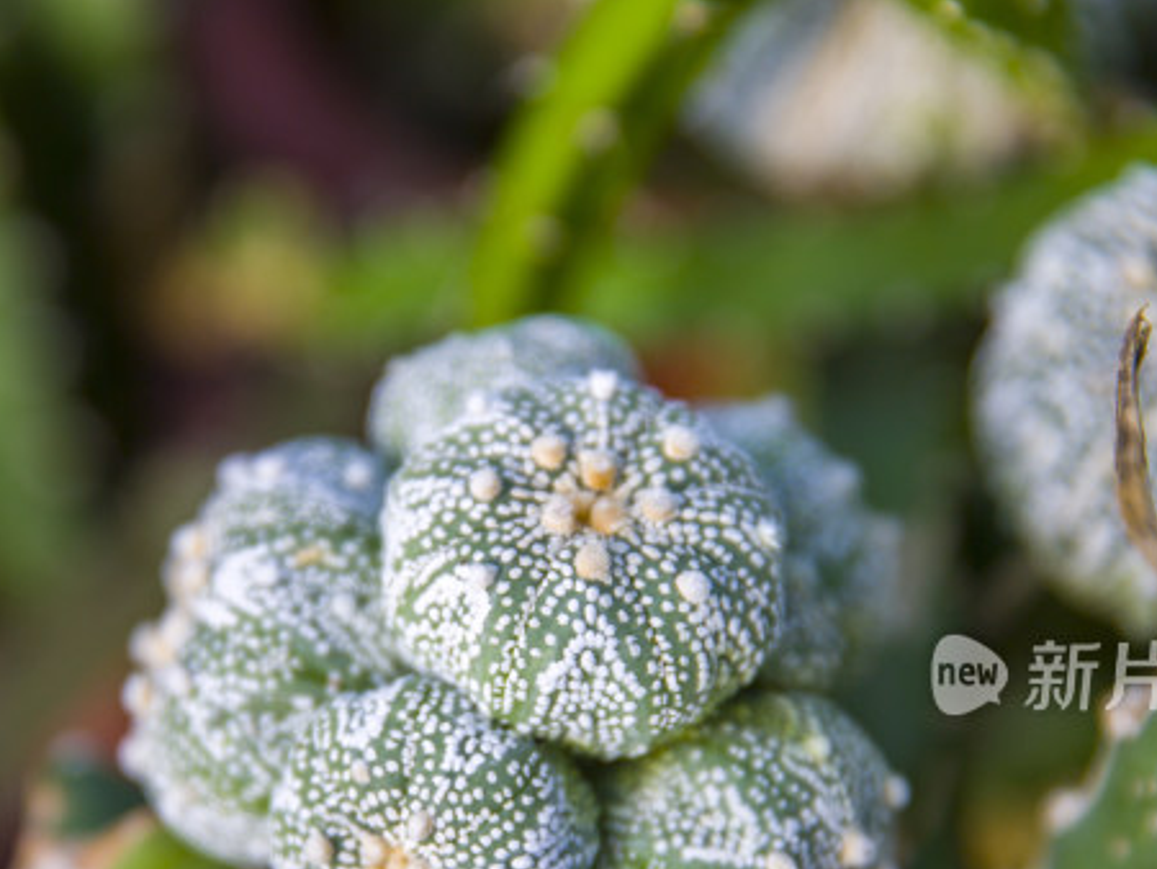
Input: How much distance lies between the succulent plant near <515, 682> and the cactus segment near <255, 638>, point to point? No need to be exact. Answer in a sentence.
Output: As the crow flies, the succulent plant near <515, 682> to the cactus segment near <255, 638> is 1 inch.
